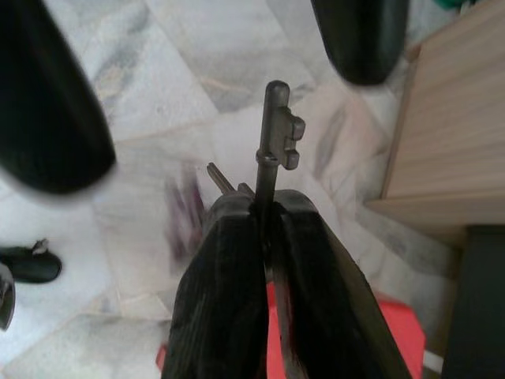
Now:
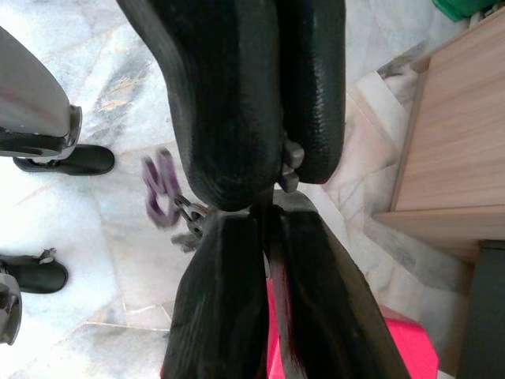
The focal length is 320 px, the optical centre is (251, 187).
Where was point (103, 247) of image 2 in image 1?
[96, 237]
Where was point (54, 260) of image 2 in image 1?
[47, 250]
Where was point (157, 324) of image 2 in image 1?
[151, 313]
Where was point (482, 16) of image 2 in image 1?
[472, 3]
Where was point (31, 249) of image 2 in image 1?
[23, 240]
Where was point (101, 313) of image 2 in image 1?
[96, 303]
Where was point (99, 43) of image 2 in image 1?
[88, 32]
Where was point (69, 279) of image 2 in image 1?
[63, 270]
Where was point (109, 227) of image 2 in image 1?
[102, 217]
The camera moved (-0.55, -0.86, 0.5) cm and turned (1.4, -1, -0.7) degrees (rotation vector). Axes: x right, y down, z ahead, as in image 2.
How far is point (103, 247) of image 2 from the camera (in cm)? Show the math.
Match in image 1: (96, 237)
Lens distortion: small
Corrected for the turn = (96, 237) rotated by (-1.4, 1, 0.7) degrees = (102, 243)
Shift in y = 243 − 247 = -4 px, too small to triangulate
Depth ≈ 68.4 cm
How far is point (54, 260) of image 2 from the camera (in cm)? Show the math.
Match in image 1: (47, 250)
Lens distortion: small
Corrected for the turn = (47, 250) rotated by (-1.4, 1, 0.7) degrees = (53, 255)
Shift in y = 255 − 260 = -5 px, too small to triangulate
Depth ≈ 65.0 cm
